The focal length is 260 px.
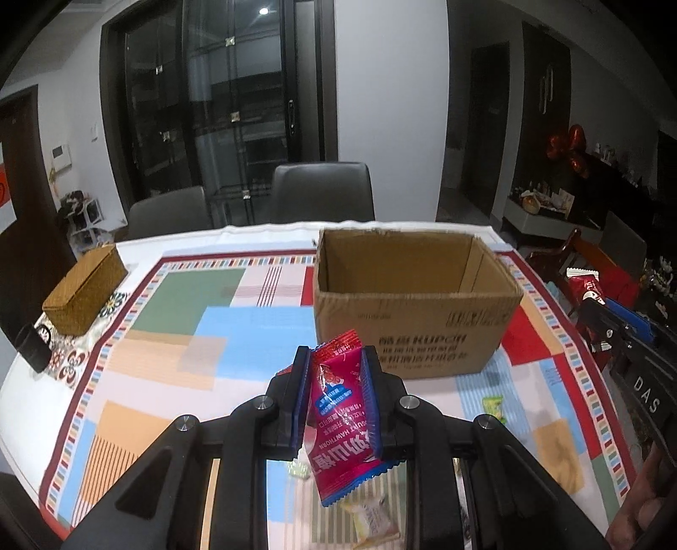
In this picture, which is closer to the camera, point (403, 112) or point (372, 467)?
point (372, 467)

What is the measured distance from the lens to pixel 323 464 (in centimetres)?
8.8

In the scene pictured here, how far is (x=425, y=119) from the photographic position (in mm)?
1109

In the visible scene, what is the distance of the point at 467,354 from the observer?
290 millimetres

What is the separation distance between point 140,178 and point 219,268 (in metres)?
1.640

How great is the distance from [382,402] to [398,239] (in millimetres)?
310

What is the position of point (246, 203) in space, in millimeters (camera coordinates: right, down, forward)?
(-578, -543, 1554)

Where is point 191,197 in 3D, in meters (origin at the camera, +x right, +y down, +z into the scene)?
(-0.500, -0.315, 0.770)

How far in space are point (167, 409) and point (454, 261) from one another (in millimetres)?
486

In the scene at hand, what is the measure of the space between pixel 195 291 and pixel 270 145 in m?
1.180

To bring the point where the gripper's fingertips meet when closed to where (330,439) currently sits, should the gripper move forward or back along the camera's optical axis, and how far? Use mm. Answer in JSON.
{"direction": "back", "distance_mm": 41}

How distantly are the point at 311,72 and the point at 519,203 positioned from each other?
6.763ft

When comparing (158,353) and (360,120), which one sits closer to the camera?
(158,353)

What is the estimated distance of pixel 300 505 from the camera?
8.13 inches

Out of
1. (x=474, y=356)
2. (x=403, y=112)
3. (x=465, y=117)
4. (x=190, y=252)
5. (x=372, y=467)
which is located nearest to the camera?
(x=372, y=467)

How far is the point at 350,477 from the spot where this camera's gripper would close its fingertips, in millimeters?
63

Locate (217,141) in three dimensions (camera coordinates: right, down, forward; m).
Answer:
(-0.714, -0.887, 1.282)

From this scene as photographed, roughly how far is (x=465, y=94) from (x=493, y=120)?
0.739 meters

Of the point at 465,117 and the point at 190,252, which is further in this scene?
the point at 465,117

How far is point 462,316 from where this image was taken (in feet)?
0.814

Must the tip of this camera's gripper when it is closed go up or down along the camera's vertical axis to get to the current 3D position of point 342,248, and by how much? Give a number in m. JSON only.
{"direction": "up", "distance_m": 0.091}

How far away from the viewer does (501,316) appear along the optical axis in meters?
0.247

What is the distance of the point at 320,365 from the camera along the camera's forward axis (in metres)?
0.108

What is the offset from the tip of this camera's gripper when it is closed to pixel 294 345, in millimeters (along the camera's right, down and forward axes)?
(-62, 54, 256)

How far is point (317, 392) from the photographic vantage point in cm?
10.0

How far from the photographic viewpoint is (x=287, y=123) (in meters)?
1.216

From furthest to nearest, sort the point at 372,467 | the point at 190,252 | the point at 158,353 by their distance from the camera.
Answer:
the point at 190,252 > the point at 158,353 > the point at 372,467
